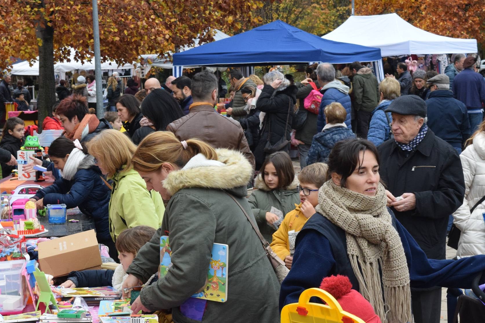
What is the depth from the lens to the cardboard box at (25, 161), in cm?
821.9
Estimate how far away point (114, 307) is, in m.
3.64
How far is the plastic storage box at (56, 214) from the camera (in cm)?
609.4
